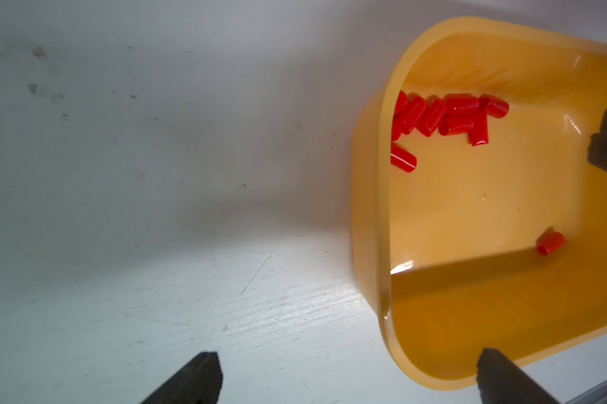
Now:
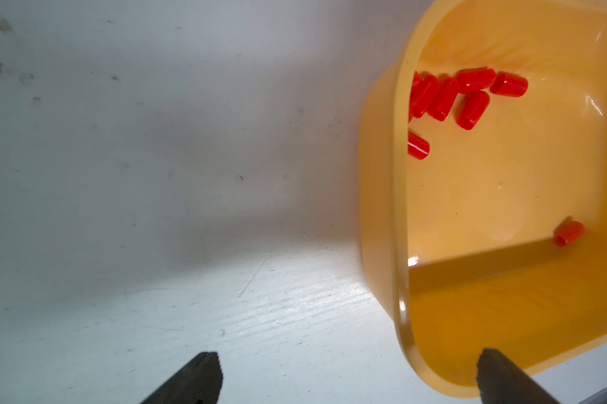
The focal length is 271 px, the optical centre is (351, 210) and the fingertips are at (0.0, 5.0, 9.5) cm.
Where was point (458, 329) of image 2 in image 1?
[443, 330]
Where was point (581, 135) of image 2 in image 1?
[562, 151]
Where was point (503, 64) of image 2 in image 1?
[485, 88]
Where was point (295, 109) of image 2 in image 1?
[294, 121]
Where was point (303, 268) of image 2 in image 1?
[299, 268]
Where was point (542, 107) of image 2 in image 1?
[523, 127]
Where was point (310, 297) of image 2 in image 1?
[306, 295]
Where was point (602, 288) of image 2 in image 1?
[580, 293]
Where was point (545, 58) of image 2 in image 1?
[524, 83]
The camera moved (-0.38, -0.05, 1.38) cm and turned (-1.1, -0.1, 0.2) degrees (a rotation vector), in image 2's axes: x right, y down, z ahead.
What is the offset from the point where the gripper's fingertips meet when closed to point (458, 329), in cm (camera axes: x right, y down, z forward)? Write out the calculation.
Match in image 1: (443, 330)
Lens distortion: small
Corrected for the turn = (443, 330) rotated by (1.1, 0.1, -0.2) degrees = (443, 324)
Parallax in x = 443 - 458 = -15 px
Pixels from centre = 443 - 351 = 92 px
Depth = (focal length * move right - pixels from centre * move ahead) / parallax = (271 * (-0.38) - 92 * 1.38) / (-15) = (-102.98 - 126.96) / (-15) = -229.94 / (-15) = 15.3 cm
Right of the camera ~ 6.1 cm
Down from the camera ~ 6.3 cm
From the fingertips = (right, down, depth) - fingertips = (6.1, 6.3, 15.3) - (0.0, 5.0, 9.5) = (6.1, 1.3, 5.8) cm
Between the fingers? no
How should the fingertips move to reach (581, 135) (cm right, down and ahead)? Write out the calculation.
Match in image 1: (562, 151)
Lens distortion: small
Corrected for the turn = (562, 151) rotated by (1.1, 0.1, -0.2) degrees = (563, 145)
Parallax in x = 563 - 581 = -18 px
Pixels from centre = 563 - 351 = 212 px
Depth = (focal length * move right - pixels from centre * move ahead) / parallax = (271 * (-0.38) - 212 * 1.38) / (-18) = (-102.98 - 292.56) / (-18) = -395.54 / (-18) = 22.0 cm
Right of the camera ~ 18.8 cm
Down from the camera ~ -5.8 cm
From the fingertips = (right, down, depth) - fingertips = (18.8, -5.8, 22.0) - (0.0, 5.0, 9.5) = (18.8, -10.8, 12.5) cm
Between the fingers? no
